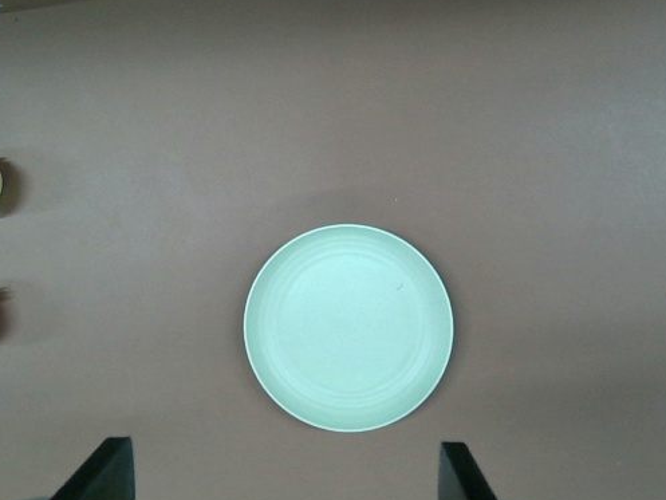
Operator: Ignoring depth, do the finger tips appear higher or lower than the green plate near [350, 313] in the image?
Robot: lower
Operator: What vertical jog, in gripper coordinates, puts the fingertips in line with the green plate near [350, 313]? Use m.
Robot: down: 0.045
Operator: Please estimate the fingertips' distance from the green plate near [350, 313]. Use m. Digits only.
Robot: 0.416
